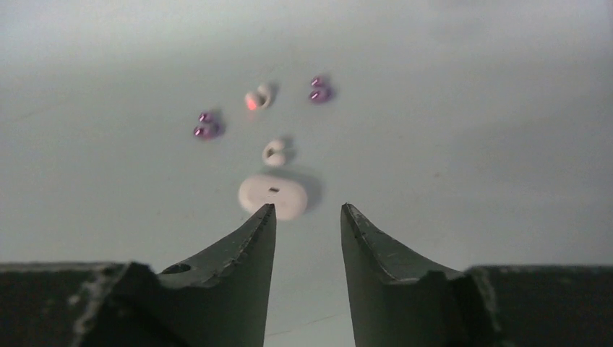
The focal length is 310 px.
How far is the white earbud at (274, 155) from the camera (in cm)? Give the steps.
True span ≈ 2.7 cm
Endpoints: (274, 140), (274, 166)
Apparent span = 166 - 140 = 26 px
Depth = focal length × true span / apparent span = 310 × 2.7 / 26 = 32.2 cm
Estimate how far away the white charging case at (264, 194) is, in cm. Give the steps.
True span ≈ 6.8 cm
Endpoints: (239, 189), (306, 204)
Apparent span = √((306 - 239)² + (204 - 189)²) = 69 px
Depth = focal length × true span / apparent span = 310 × 6.8 / 69 = 30.6 cm
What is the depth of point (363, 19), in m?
0.352
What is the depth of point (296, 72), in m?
0.339
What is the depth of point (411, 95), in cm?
34.7
